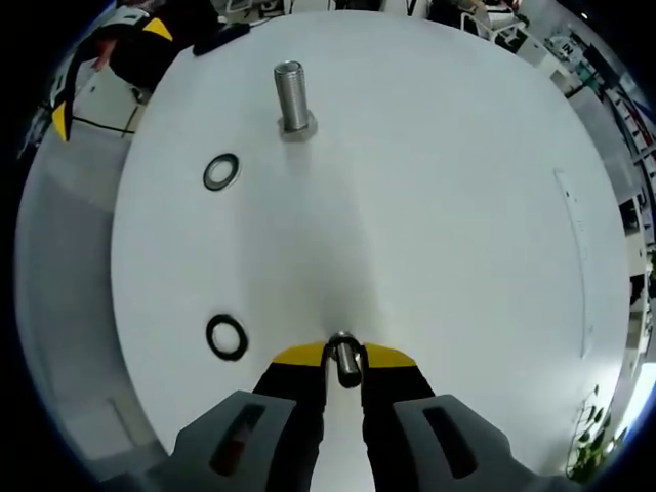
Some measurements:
The point at 192,182 has a depth from the camera of 5.9 inches.
The point at 187,345 has a depth from the camera of 5.0 inches.
The point at 354,169 has a depth from the camera of 6.1 inches.
The point at 412,198 has a depth from the camera of 6.0 inches.
The point at 343,104 has a depth from the camera of 6.6 inches.
